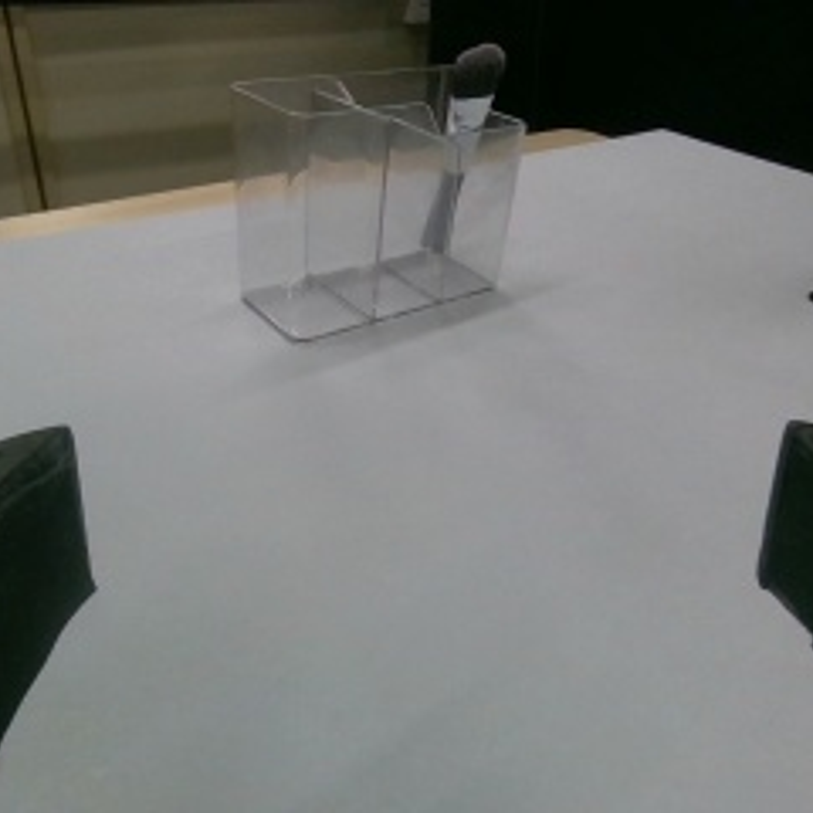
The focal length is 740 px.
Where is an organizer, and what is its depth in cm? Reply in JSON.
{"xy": [370, 194], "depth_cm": 31.0}
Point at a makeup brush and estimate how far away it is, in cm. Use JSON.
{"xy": [475, 72], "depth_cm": 29.7}
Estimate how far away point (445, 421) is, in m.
0.290
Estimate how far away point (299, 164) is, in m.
0.288
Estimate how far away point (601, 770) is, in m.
0.175
